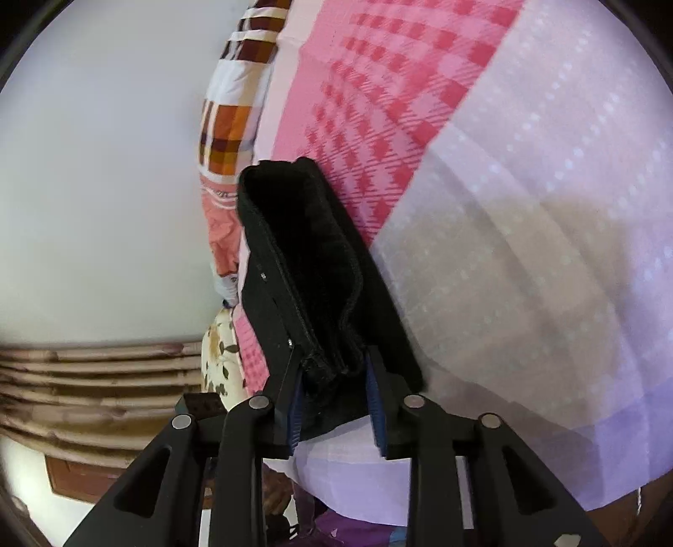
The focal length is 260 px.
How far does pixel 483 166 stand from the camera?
7.8 cm

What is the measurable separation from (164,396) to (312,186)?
141.1 cm

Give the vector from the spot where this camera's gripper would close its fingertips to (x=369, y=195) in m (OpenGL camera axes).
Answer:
(0.019, 0.090, -0.019)

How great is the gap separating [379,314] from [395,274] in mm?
23

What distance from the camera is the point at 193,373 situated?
1192 mm

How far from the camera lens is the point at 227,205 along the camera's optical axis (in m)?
0.59

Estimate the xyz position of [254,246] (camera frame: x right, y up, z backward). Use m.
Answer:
(-0.050, 0.024, -0.154)

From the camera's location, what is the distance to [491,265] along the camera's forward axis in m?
0.08

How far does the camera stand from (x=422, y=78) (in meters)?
0.09

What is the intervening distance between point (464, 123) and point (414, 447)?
4.61 inches

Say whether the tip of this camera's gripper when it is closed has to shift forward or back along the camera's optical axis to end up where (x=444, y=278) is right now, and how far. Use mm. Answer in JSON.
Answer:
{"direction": "back", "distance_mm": 25}

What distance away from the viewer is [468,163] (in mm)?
84

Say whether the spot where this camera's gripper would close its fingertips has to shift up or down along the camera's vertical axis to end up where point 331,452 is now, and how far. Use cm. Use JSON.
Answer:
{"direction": "down", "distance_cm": 12.0}

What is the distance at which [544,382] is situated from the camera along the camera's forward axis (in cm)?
6.3

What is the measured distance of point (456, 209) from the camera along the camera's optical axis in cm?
9.4

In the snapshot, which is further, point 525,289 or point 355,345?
point 355,345

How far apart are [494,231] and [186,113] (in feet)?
2.41

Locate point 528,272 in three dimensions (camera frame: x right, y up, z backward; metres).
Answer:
(0.064, 0.004, -0.069)

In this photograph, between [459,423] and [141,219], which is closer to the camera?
[459,423]

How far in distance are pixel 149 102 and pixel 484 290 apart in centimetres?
76.7

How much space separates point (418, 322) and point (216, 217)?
26.23 inches

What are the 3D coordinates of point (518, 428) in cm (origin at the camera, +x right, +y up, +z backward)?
(7.1, -5.5, -7.0)

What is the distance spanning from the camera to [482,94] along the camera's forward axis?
0.07m

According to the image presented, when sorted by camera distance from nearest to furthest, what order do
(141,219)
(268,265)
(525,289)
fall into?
(525,289) < (268,265) < (141,219)

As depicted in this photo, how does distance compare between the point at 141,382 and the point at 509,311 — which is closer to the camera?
the point at 509,311

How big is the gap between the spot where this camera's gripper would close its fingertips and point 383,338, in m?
0.03

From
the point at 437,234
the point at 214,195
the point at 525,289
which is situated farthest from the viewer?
the point at 214,195
